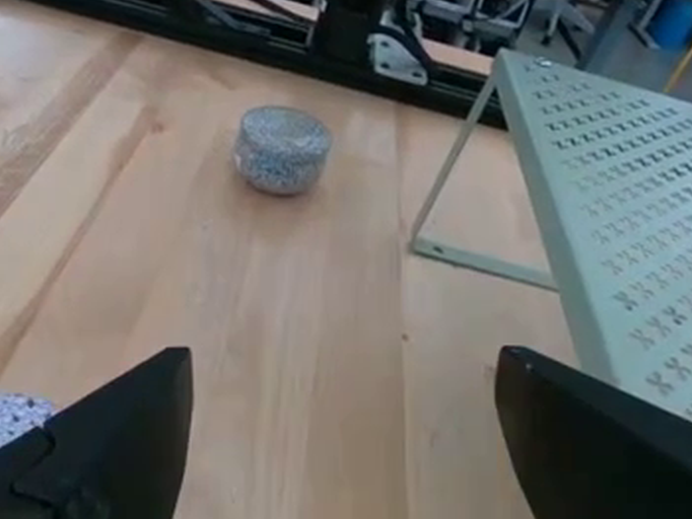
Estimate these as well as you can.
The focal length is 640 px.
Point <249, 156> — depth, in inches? Approx. 16.2 in
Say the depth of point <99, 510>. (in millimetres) Approx. 65 mm
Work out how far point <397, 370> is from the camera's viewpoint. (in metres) Approx. 0.340 m
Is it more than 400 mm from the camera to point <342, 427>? Nope
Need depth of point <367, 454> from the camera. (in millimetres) Approx. 293 mm
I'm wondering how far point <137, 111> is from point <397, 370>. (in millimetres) Approx. 274 mm
